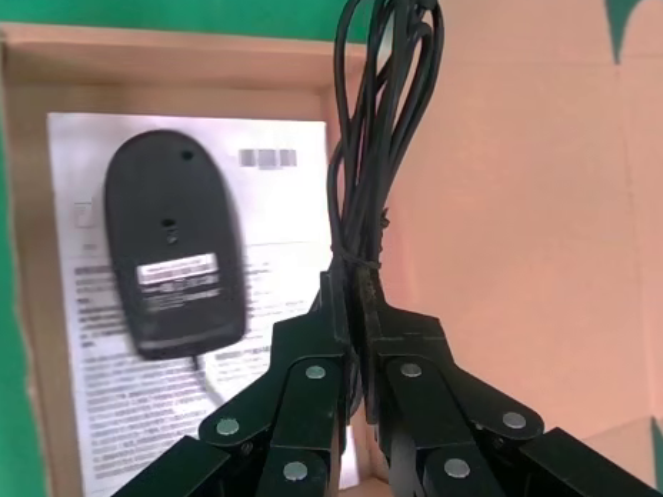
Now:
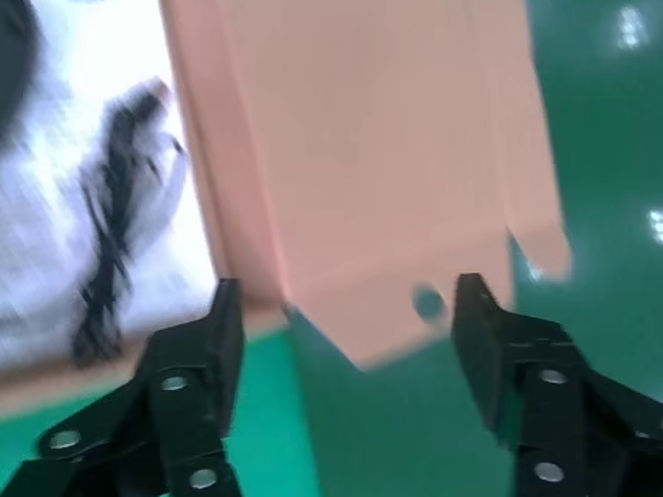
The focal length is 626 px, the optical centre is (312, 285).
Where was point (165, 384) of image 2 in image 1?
on the gripper
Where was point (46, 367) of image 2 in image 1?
out of view
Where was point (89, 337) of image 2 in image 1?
out of view
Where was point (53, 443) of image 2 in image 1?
on the gripper
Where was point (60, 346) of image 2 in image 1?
out of view
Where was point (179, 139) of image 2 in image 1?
hidden
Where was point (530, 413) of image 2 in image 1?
on the gripper
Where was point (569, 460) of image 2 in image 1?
on the gripper
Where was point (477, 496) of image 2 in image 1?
out of view
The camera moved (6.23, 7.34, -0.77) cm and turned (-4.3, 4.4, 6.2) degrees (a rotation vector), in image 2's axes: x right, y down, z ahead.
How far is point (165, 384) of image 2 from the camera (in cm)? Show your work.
Match in image 1: it moves with the camera, so can't triangulate
Depth by eye ≈ 11.5 cm
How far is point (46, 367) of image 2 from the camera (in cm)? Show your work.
Match in image 1: out of view, so can't triangulate
Depth by eye ≈ 32.3 cm
